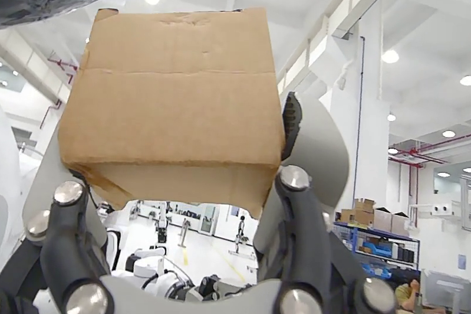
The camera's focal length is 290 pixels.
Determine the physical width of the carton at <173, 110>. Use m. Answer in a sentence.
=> I'd put it at 0.079 m.
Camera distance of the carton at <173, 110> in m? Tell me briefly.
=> 0.105 m from the camera.
